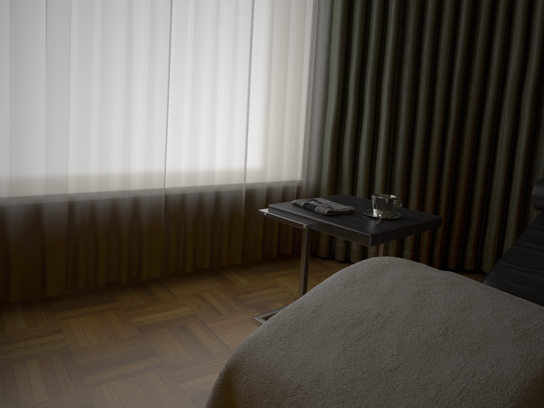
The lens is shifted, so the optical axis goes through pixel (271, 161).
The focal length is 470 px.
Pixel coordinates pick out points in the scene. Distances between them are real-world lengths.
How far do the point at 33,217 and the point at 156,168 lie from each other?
574 millimetres

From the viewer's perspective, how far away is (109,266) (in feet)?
7.35

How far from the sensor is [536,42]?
2.51m

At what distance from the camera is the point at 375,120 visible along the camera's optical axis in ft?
9.00

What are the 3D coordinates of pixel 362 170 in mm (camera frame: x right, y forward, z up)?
(524, 2731, -49)

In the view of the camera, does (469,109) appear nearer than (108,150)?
No

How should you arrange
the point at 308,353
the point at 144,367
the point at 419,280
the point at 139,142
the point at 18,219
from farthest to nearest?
1. the point at 139,142
2. the point at 18,219
3. the point at 144,367
4. the point at 419,280
5. the point at 308,353

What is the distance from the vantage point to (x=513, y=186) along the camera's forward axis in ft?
8.66

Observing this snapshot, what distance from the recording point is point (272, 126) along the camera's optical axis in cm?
267

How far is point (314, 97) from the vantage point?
275 cm

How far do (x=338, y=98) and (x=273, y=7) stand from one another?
632mm

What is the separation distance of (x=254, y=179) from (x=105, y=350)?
47.6 inches

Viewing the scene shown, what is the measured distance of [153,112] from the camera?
222 cm

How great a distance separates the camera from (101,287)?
2.28m

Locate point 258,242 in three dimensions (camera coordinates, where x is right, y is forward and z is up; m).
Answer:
(-0.08, 2.68, -0.46)

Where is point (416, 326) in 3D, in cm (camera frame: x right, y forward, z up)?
(32, 104, -36)

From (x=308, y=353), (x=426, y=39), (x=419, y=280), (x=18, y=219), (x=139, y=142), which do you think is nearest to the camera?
(x=308, y=353)

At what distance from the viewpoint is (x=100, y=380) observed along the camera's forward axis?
5.09 ft

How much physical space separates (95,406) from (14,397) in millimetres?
260

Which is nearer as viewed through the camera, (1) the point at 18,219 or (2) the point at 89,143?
(1) the point at 18,219

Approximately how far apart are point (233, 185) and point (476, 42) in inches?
61.2

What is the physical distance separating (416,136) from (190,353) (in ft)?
5.53

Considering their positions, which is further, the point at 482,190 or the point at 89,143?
the point at 482,190
